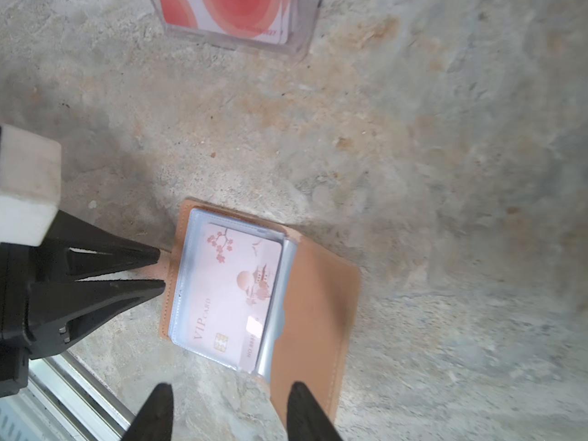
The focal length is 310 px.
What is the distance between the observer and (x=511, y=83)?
0.194 m

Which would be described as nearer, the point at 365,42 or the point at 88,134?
the point at 365,42

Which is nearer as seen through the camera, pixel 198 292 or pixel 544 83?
pixel 544 83

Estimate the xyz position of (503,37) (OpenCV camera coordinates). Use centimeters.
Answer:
(10.7, -9.1, 19.3)

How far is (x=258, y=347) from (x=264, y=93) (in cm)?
16.6

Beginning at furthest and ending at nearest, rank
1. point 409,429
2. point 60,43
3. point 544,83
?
point 60,43
point 409,429
point 544,83

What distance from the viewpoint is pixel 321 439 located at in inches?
2.83

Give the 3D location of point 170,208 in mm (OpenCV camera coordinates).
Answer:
(-97, -9, 227)

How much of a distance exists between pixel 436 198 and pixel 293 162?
8.6cm

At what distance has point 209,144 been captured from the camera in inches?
8.63

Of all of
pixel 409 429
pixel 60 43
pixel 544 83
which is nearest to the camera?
pixel 544 83

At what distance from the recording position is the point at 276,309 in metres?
0.214

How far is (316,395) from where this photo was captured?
201mm

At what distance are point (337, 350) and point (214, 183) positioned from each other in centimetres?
13.5

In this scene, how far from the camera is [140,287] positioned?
7.64 inches

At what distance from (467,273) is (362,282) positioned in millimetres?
56

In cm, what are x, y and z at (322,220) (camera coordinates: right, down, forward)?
(1.6, 0.1, 21.2)

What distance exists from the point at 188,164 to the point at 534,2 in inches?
8.38

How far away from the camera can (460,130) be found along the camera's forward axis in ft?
0.651

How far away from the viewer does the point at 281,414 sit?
0.202 m

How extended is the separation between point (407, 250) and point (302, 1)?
0.148m

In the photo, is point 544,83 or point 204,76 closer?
point 544,83

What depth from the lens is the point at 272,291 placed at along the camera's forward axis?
214mm
